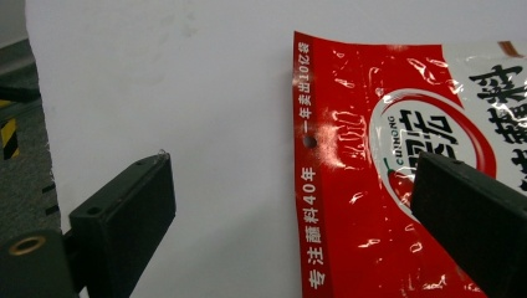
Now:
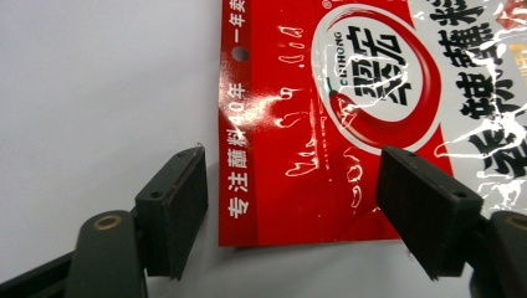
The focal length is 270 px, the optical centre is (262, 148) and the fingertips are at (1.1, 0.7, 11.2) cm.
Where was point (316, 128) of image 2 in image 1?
[378, 206]
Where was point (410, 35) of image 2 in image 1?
[460, 115]
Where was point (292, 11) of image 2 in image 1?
[350, 101]
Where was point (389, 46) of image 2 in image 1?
[440, 127]
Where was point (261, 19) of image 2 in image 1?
[324, 110]
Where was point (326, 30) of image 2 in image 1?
[380, 115]
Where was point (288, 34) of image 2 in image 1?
[348, 122]
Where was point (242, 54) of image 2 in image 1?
[311, 141]
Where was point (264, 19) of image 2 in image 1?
[326, 110]
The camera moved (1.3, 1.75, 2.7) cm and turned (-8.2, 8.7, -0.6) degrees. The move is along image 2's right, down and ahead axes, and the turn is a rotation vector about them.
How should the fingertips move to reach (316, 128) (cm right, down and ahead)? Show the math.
In image 1: (378, 206)
Lens distortion: small
Without the rotation = (378, 206) rotated by (8.2, -8.7, 0.6) degrees = (330, 165)
Parallax in y = 165 - 128 = 37 px
Pixels from centre = 165 - 148 = 17 px
Depth = (focal length × move down - pixels from centre × move ahead) / parallax = (270 × 1.75 - 17 × 2.7) / 37 = (472.5 - 45.9) / 37 = 426.6 / 37 = 11.5 cm
Right of the camera = (x - centre x) × depth / focal length = (316 - 262) × 11.5 / 270 = 2.3 cm
Down from the camera = (y - centre y) × depth / focal length = (128 - 148) × 11.5 / 270 = -0.9 cm
Offset = (right, down, depth) - fingertips = (2.3, -0.9, 11.5) - (1.1, 0.7, 11.2) = (1.2, -1.6, 0.3) cm
Is that point where the fingertips would close? maybe
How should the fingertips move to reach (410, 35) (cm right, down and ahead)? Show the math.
In image 1: (460, 115)
Lens distortion: small
Without the rotation = (460, 115) rotated by (8.2, -8.7, 0.6) degrees = (407, 81)
Parallax in y = 81 - 35 = 46 px
Pixels from centre = 81 - 148 = -67 px
Depth = (focal length × move down - pixels from centre × move ahead) / parallax = (270 × 1.75 - (-67) × 2.7) / 46 = (472.5 - (-180.9)) / 46 = 653.4 / 46 = 14.2 cm
Right of the camera = (x - centre x) × depth / focal length = (410 - 262) × 14.2 / 270 = 7.8 cm
Down from the camera = (y - centre y) × depth / focal length = (35 - 148) × 14.2 / 270 = -5.9 cm
Offset = (right, down, depth) - fingertips = (7.8, -5.9, 14.2) - (1.1, 0.7, 11.2) = (6.7, -6.6, 3.0) cm
Is that point where the fingertips would close? no
